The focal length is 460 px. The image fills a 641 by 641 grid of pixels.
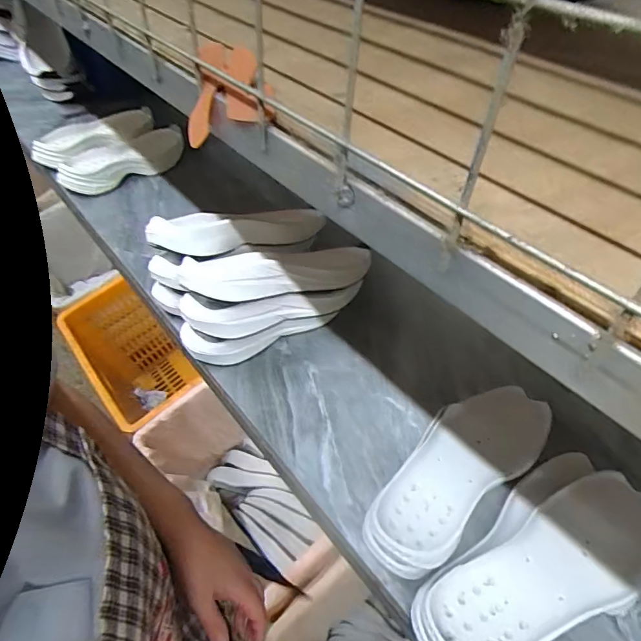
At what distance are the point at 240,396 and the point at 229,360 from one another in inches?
2.01

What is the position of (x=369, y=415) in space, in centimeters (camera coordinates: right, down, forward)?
(6.1, 12.0, 58.1)

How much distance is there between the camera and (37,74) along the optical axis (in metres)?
1.059

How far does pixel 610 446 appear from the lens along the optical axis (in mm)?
557

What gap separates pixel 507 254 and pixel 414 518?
355 millimetres

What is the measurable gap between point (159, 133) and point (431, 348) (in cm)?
76.4

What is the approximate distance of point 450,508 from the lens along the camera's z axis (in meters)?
0.461

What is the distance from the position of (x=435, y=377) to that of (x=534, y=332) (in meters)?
0.519

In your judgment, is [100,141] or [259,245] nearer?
[259,245]

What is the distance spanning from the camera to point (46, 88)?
1145mm

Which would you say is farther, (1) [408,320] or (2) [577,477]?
(1) [408,320]

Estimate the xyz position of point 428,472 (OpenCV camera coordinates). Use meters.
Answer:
(0.116, 0.164, 0.498)

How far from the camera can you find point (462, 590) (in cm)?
41.3

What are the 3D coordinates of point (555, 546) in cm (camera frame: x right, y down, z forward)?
(22.9, 22.0, 44.9)

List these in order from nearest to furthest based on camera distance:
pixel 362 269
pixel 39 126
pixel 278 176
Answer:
pixel 278 176 → pixel 362 269 → pixel 39 126

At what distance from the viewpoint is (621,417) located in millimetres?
165

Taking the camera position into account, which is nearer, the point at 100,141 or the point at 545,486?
the point at 545,486

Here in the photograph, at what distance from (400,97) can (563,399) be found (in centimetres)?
47.6

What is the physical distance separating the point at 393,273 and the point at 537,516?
1.167ft

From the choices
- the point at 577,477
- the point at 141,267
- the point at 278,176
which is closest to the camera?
the point at 278,176

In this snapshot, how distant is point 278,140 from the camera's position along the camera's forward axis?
9.97 inches

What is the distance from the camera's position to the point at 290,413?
0.578 metres

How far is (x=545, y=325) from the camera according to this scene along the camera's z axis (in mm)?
173
